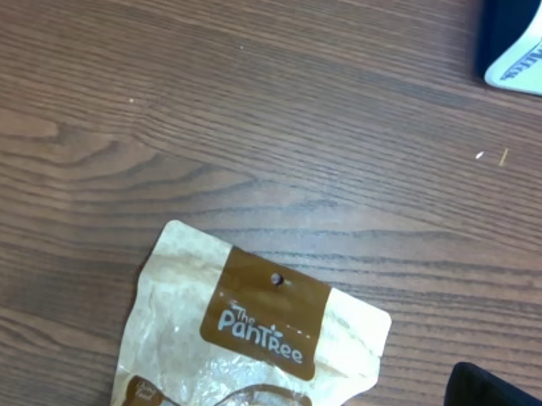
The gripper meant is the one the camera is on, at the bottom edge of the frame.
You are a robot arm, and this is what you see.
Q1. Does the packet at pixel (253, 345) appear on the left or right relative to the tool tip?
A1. Right.

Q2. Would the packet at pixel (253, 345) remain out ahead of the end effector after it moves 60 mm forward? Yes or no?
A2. Yes.

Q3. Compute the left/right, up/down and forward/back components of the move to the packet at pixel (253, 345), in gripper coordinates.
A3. Right by 26 mm; down by 107 mm; forward by 140 mm.

